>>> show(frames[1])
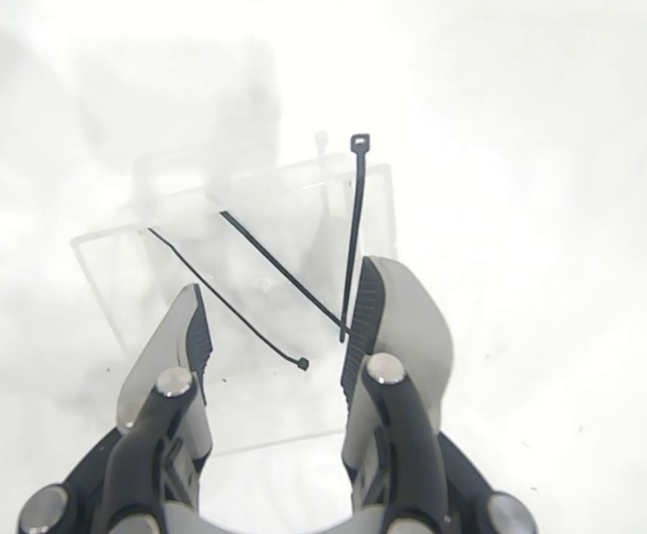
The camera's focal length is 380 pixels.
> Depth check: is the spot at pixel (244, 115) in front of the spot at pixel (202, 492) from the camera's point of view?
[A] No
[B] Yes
[B]
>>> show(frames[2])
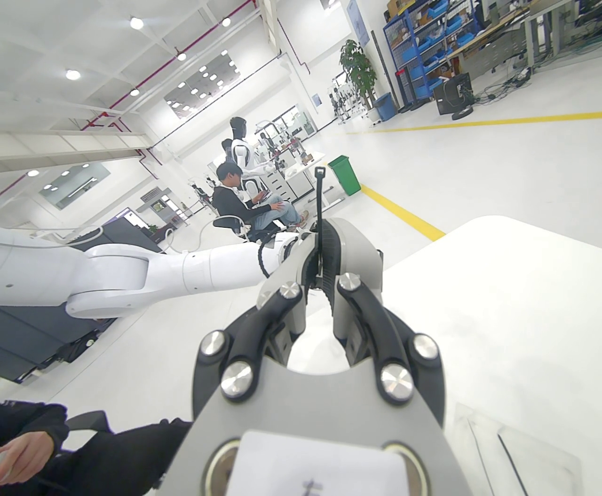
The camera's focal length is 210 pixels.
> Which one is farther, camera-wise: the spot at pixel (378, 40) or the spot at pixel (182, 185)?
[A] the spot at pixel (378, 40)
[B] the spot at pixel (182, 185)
[B]
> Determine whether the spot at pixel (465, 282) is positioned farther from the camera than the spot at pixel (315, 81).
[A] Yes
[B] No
[B]
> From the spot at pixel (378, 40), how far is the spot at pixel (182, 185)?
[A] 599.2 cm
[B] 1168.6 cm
[A]
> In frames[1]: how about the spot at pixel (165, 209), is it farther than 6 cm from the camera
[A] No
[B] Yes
[B]
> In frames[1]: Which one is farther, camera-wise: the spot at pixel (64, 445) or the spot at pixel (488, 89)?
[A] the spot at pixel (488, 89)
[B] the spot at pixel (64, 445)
[B]
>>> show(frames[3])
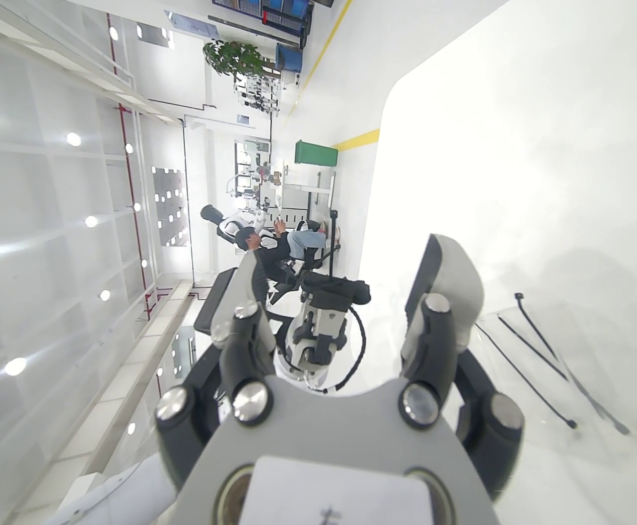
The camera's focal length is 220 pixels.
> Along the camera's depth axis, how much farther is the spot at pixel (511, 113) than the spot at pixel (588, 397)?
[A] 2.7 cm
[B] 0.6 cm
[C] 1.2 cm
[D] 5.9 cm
[D]
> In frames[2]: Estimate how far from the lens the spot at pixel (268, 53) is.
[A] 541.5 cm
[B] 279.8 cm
[A]
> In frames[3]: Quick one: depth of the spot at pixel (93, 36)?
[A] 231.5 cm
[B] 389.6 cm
[B]
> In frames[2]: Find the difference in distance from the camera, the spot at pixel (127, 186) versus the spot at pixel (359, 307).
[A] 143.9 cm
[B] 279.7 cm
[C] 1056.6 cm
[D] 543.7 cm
[D]
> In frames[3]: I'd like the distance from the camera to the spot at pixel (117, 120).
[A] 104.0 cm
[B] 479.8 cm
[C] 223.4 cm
[B]
